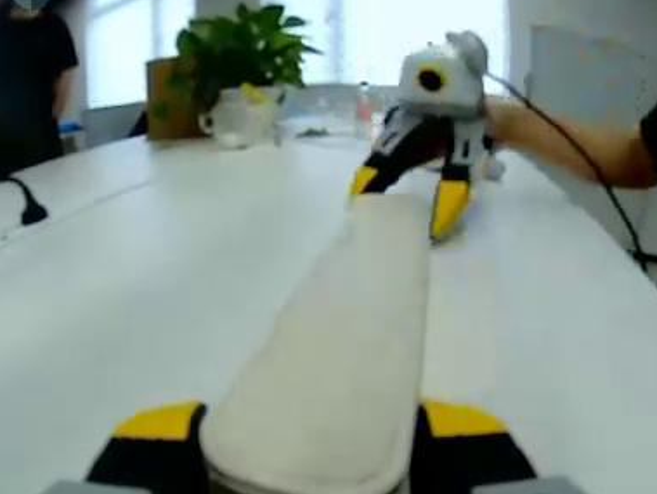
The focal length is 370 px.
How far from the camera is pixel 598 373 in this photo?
0.132 metres

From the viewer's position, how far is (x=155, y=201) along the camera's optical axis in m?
0.374

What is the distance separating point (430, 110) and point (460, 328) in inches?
8.59

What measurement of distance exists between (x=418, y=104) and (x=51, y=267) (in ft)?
1.125

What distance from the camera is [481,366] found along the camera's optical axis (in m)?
0.147

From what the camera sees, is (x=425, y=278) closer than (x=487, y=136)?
Yes

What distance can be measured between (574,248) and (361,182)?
0.659 feet

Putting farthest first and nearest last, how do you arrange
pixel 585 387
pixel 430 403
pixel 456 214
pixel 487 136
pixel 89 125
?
pixel 89 125
pixel 487 136
pixel 456 214
pixel 585 387
pixel 430 403

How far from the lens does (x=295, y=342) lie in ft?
0.402

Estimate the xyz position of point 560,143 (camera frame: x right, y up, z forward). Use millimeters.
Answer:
(253, 112, 325)

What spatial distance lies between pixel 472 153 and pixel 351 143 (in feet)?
1.682

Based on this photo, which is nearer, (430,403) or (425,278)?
(430,403)

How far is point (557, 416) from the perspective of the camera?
0.374 ft

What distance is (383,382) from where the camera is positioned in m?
0.105

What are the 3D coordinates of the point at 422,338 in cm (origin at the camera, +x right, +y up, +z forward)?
(3.5, -3.4, 12.8)

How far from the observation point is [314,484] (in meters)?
0.070

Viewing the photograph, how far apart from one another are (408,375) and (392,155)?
0.785 feet

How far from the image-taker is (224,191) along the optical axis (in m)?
0.405

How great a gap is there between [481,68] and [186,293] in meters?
0.300

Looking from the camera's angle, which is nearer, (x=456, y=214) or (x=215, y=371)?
(x=215, y=371)

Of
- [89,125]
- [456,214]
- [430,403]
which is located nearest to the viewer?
[430,403]

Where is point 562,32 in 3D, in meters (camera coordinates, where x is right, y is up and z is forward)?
(1.519, 1.364, 1.667)

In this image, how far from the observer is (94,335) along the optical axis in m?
0.157
